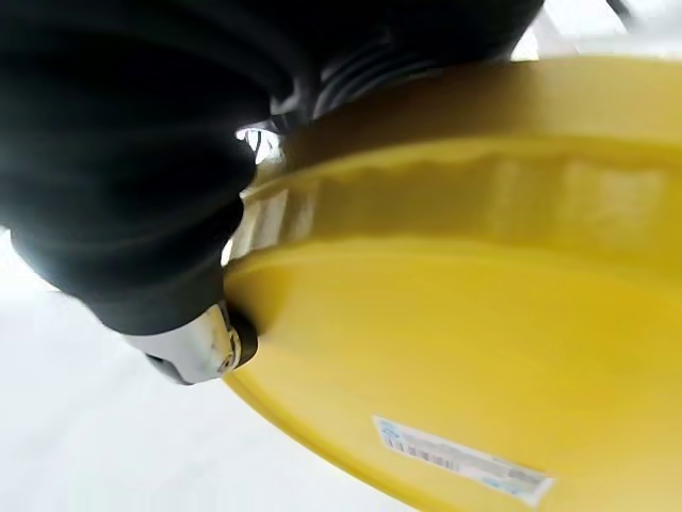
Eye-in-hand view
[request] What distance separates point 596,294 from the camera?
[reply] Its depth is about 6.2 centimetres.
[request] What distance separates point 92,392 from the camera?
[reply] Its depth is about 60.9 centimetres.
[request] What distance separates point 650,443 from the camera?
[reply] Its depth is about 8.7 centimetres.
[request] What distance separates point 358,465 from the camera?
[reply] Its depth is about 20.7 centimetres.
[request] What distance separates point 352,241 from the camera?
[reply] Its depth is about 6.1 centimetres.
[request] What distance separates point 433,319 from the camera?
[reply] Its depth is about 8.3 centimetres.
